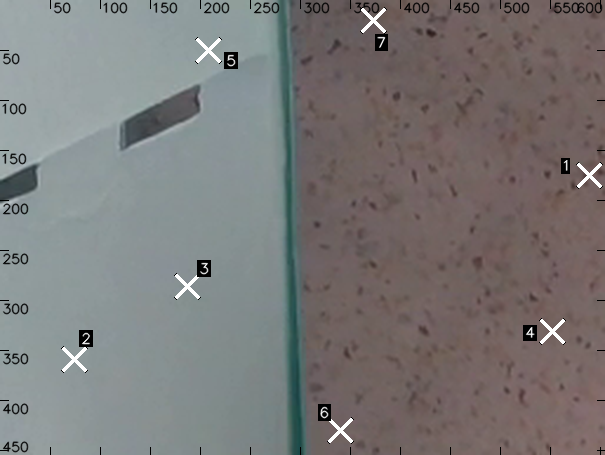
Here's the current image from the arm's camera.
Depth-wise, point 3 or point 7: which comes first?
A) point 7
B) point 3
B)
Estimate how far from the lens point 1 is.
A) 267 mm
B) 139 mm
A)
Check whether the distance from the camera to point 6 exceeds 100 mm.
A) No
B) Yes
B)
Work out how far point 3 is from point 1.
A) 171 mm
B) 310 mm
A)
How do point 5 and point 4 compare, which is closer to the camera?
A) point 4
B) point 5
B)
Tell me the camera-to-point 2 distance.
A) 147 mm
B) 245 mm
A)
